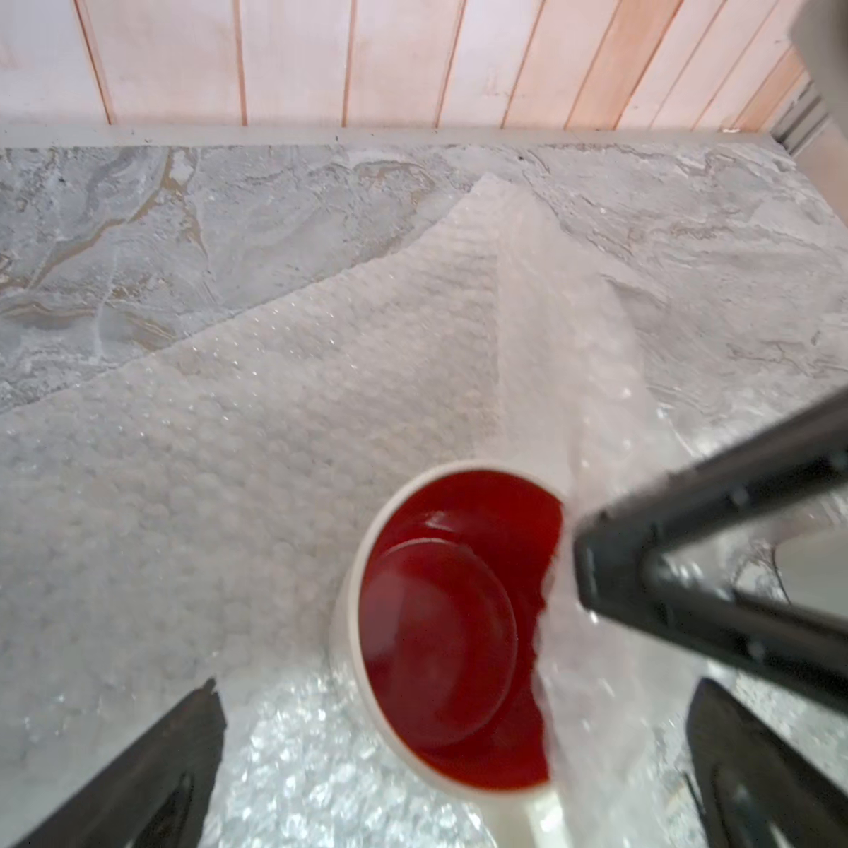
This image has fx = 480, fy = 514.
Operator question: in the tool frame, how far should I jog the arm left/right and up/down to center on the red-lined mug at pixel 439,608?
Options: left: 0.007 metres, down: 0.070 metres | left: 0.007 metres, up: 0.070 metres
left: 0.007 metres, down: 0.070 metres
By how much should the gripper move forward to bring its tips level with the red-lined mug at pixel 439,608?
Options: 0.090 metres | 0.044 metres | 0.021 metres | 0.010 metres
0.090 metres
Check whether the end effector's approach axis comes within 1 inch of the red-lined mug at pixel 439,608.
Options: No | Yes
No
